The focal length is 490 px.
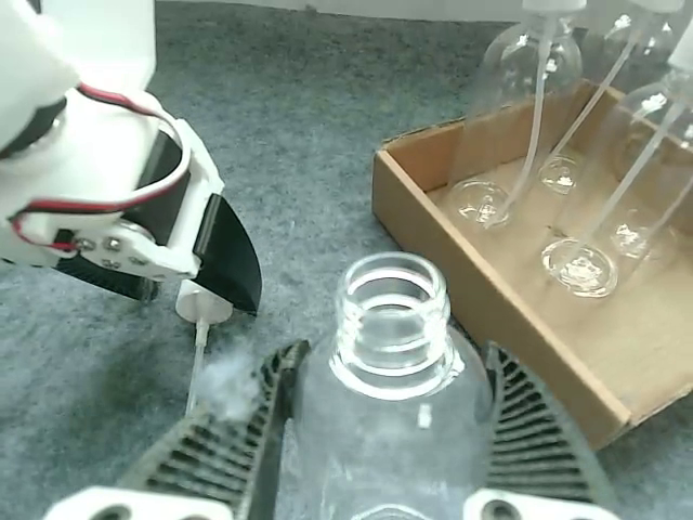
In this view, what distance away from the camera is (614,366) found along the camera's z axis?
0.692 ft

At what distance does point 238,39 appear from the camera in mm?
362

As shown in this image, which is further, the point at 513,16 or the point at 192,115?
the point at 513,16

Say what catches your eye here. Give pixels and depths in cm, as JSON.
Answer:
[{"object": "wall", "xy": [488, 293], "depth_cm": 18.7}]

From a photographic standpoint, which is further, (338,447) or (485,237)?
(485,237)

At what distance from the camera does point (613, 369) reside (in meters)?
0.210

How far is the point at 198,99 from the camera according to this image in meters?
0.314

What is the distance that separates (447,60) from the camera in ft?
1.202

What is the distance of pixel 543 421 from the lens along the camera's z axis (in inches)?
3.64

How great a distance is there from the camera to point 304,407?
0.347 ft

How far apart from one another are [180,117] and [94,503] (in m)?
0.272

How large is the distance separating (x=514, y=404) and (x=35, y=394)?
18.0 cm

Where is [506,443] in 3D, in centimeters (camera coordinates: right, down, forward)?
(2.7, 3.3, 8.9)

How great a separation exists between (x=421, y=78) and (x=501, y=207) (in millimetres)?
137

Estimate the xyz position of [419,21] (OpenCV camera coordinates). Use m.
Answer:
(0.050, -0.196, 0.401)

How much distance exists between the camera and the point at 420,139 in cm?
24.1

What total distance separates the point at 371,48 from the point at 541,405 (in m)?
0.332

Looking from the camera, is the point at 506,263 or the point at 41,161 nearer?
the point at 41,161
